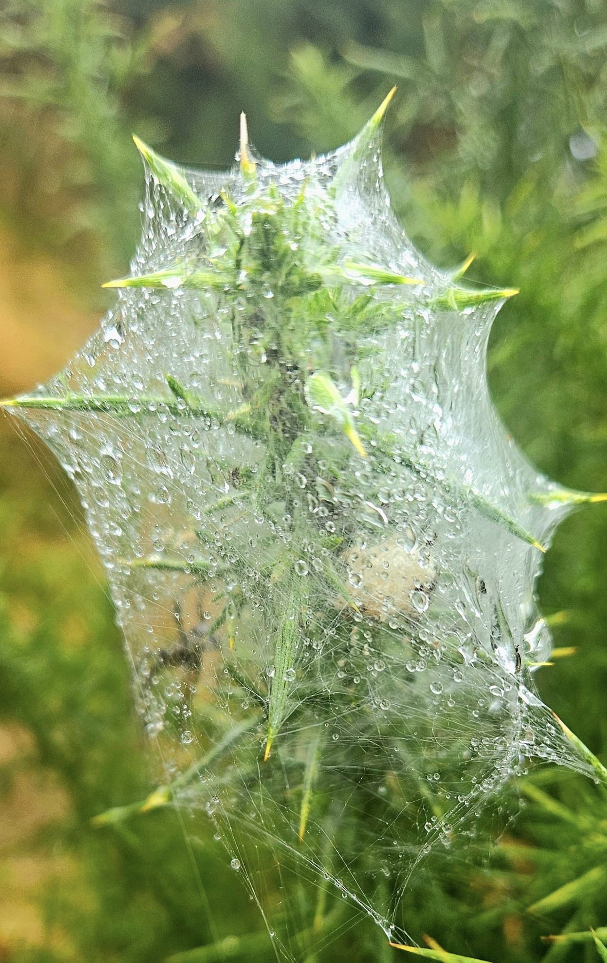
1. How far does the camera sit from the thorn near (170, 177)? Roughly is fine.
About 118 millimeters
